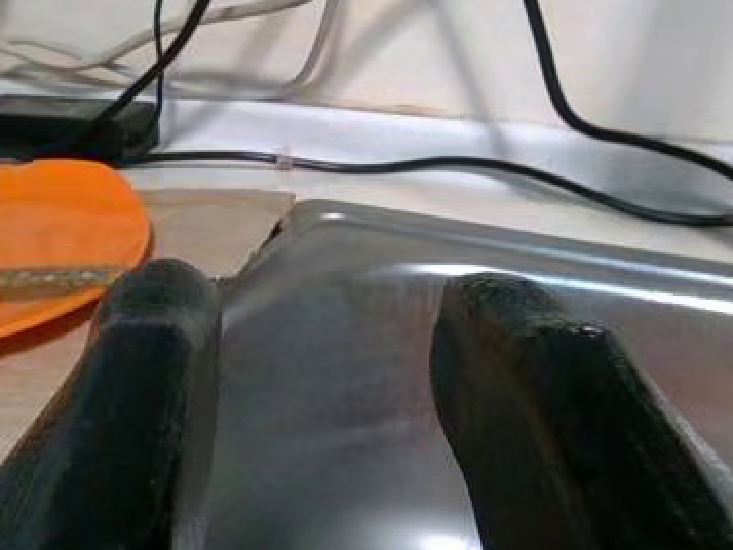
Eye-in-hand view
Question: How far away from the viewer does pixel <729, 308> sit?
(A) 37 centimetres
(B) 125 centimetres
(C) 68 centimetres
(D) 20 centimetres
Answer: A

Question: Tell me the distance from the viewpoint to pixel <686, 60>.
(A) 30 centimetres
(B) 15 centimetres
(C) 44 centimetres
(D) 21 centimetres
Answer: C

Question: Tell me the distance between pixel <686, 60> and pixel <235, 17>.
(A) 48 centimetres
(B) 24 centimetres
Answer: B

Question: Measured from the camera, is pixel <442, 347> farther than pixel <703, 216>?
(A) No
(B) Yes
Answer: A

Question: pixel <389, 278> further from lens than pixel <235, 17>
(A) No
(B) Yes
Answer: A

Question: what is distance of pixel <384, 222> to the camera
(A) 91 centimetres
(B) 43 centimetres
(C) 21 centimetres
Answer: B

